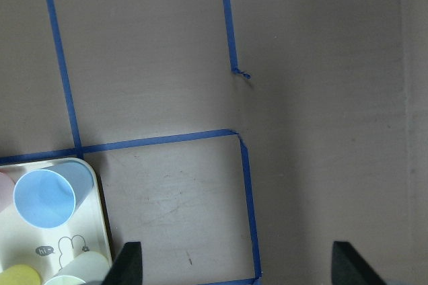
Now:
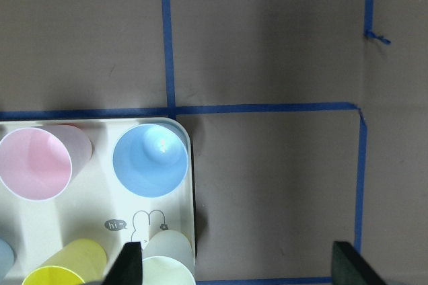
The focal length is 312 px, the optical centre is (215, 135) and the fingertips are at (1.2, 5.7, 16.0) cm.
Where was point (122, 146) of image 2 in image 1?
[28, 186]
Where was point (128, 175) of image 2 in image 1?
[35, 210]
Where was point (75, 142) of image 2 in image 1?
out of view
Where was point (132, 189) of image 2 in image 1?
[36, 222]
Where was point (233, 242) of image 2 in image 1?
[147, 257]
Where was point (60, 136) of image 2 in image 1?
out of view
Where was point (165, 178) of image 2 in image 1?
[70, 209]
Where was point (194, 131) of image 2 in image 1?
[100, 166]
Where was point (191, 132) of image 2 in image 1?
[98, 166]
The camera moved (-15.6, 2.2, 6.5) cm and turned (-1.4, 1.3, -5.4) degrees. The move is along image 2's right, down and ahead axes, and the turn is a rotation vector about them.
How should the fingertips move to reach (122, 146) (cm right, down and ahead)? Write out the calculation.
Same point in image 1: (28, 186)
Lens distortion: small
Without the rotation = (28, 186) rotated by (1.4, -1.3, 5.4) degrees = (15, 161)
Shift in x = 15 - 122 = -107 px
Pixels from centre = 15 - 215 = -200 px
Depth = (focal length * move right - pixels from centre * move ahead) / shift = (312 * (-15.6) - (-200) * 6.5) / (-107) = (-4867.2 - (-1300)) / (-107) = -3567.2 / (-107) = 33.3 cm
Right of the camera = (x - centre x) * depth / focal length = (122 - 215) * 33.3 / 312 = -9.9 cm
Down from the camera = (y - centre y) * depth / focal length = (146 - 135) * 33.3 / 312 = 1.2 cm
From the fingertips = (right, down, depth) - fingertips = (-9.9, 1.2, 33.3) - (1.2, 5.7, 16.0) = (-11.1, -4.5, 17.3) cm
If I closed now, would that point be between the fingertips? no
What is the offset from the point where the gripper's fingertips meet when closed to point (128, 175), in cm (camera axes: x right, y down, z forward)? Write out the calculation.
Same point in image 1: (35, 210)
Lens distortion: small
Without the rotation = (35, 210) rotated by (1.4, -1.3, 5.4) degrees = (20, 185)
Shift in x = 20 - 128 = -108 px
Pixels from centre = 20 - 215 = -195 px
Depth = (focal length * move right - pixels from centre * move ahead) / shift = (312 * (-15.6) - (-195) * 6.5) / (-108) = (-4867.2 - (-1267.5)) / (-108) = -3599.7 / (-108) = 33.3 cm
Right of the camera = (x - centre x) * depth / focal length = (128 - 215) * 33.3 / 312 = -9.3 cm
Down from the camera = (y - centre y) * depth / focal length = (175 - 135) * 33.3 / 312 = 4.3 cm
From the fingertips = (right, down, depth) - fingertips = (-9.3, 4.3, 33.3) - (1.2, 5.7, 16.0) = (-10.5, -1.4, 17.3) cm
If I closed now, would that point be between the fingertips? no
